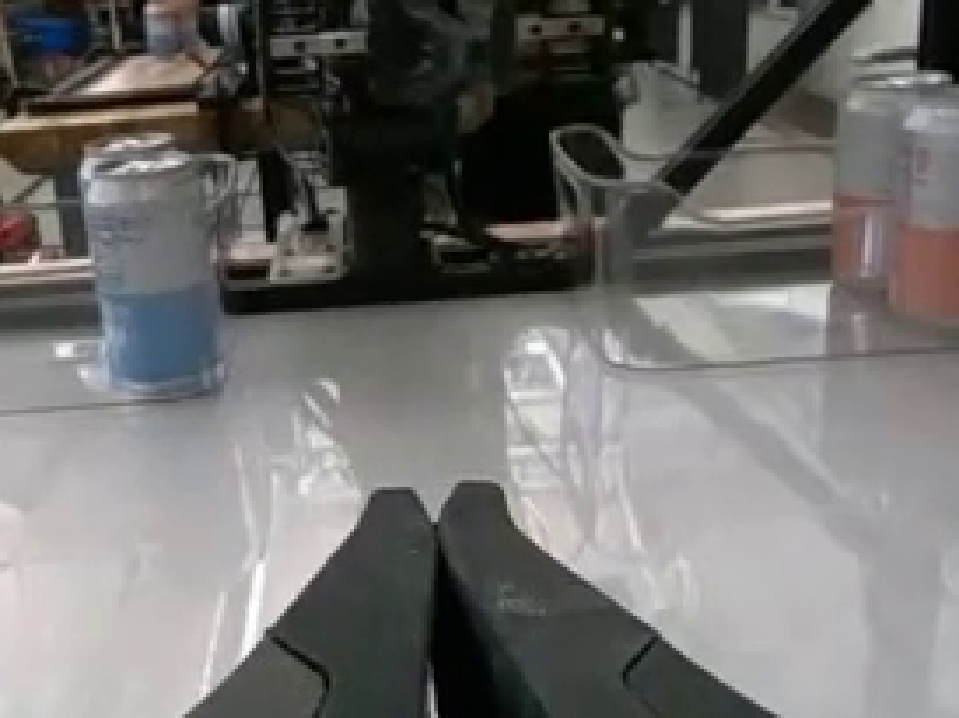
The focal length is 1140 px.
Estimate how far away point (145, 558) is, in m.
0.478
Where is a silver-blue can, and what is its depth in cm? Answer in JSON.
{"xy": [152, 190], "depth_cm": 60.8}
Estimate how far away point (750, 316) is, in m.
0.676
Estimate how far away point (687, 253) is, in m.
0.734
